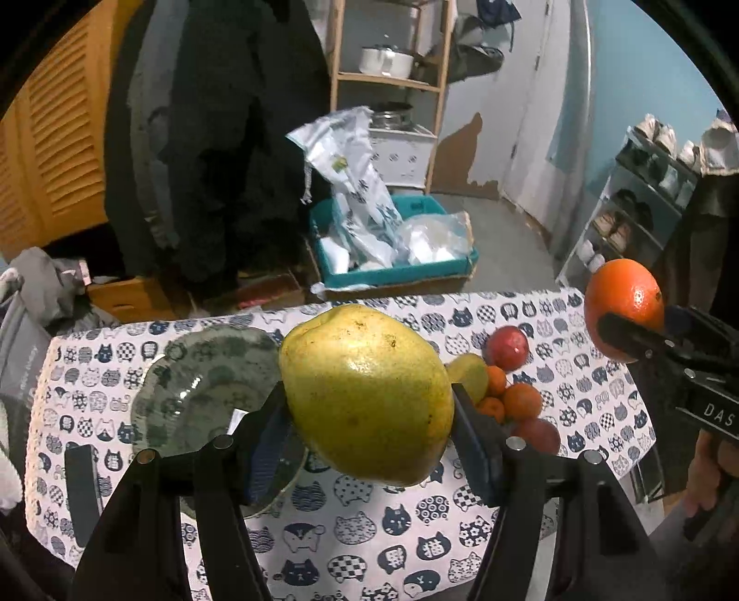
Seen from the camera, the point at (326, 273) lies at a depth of 53.6 cm.
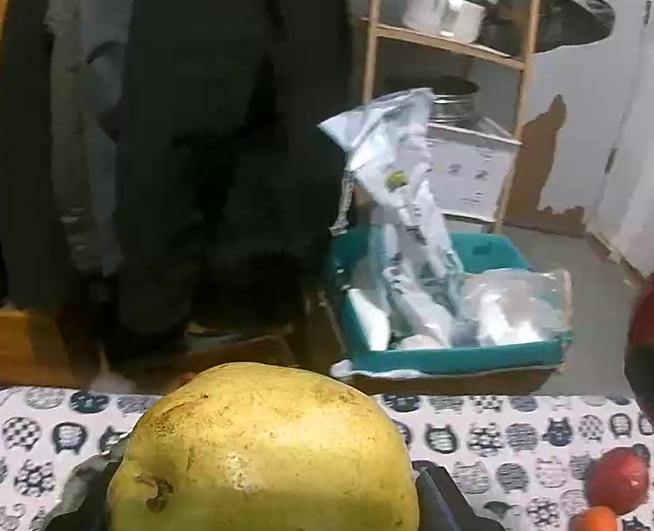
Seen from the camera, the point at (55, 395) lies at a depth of 38.2 cm.
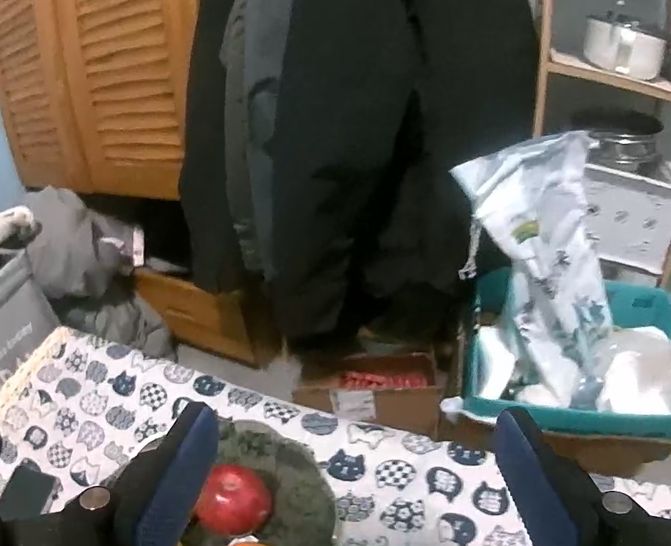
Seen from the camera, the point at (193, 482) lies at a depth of 9.3 cm.
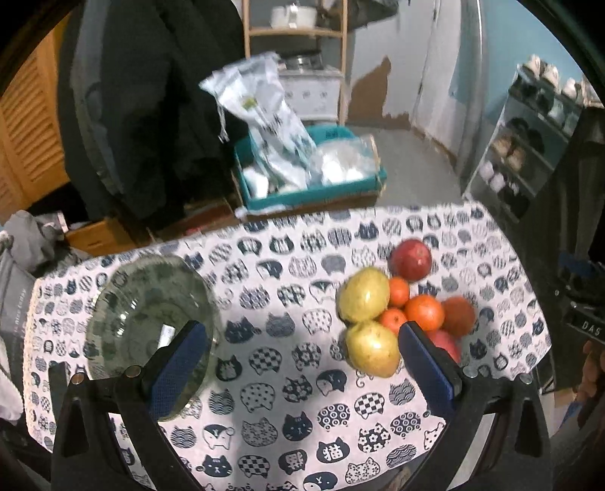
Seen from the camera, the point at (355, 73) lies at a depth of 115.7 cm.
